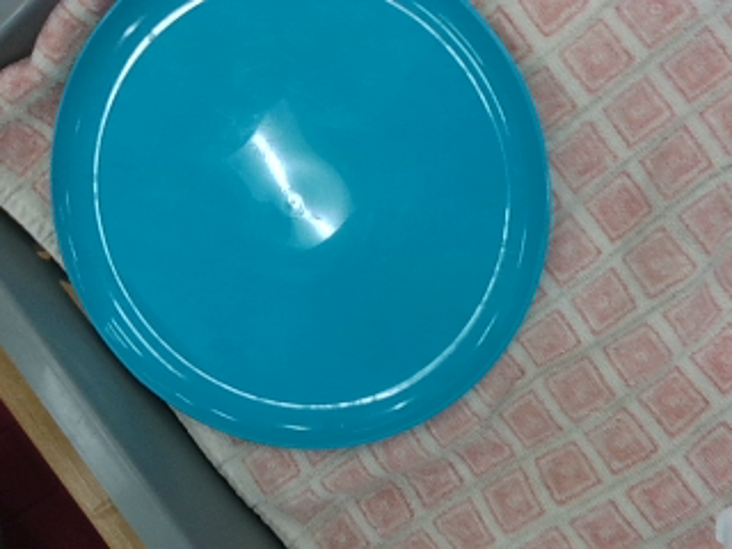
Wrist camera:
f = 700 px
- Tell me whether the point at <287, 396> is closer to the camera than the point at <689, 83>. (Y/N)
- N.
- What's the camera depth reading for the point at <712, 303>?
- 0.230 m.
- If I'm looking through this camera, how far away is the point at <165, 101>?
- 0.249 m.
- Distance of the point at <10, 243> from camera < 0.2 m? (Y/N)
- N.
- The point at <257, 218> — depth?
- 0.250 m.
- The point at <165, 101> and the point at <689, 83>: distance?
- 0.175 m.
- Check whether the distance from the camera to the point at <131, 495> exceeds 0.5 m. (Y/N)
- N.
